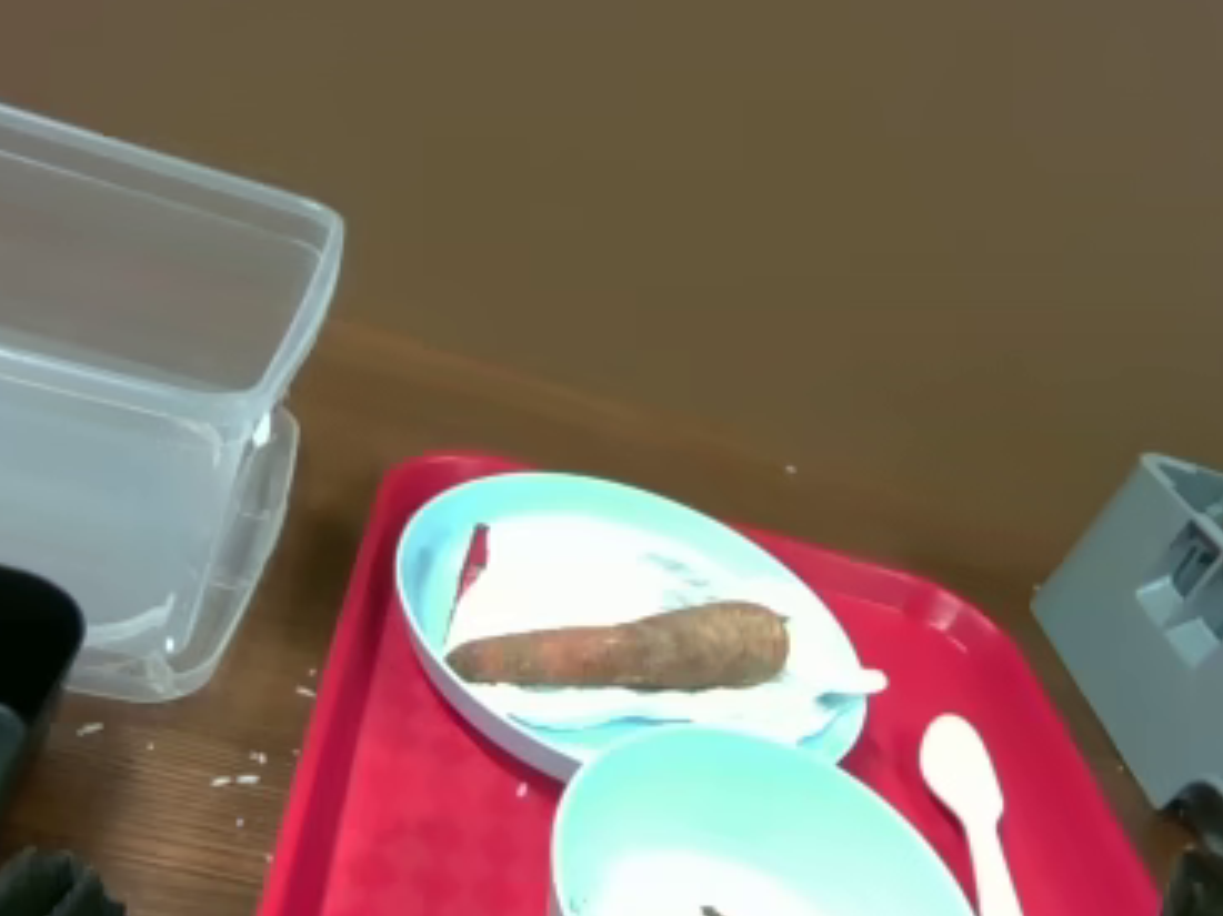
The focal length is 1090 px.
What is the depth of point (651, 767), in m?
0.311
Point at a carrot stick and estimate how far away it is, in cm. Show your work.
Position in the image: (714, 644)
Opposite edges: (464, 646), (788, 646)
Apparent span = 788 - 464 = 324 px
Real span ≈ 11.9 cm
Depth = focal length * real span / apparent span = 1090 * 11.9 / 324 = 40.0 cm
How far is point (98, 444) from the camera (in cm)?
40.6
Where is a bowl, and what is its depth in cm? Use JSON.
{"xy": [708, 817], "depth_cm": 32.6}
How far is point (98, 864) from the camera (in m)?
0.271
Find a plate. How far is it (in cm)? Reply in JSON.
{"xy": [521, 494], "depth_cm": 46.1}
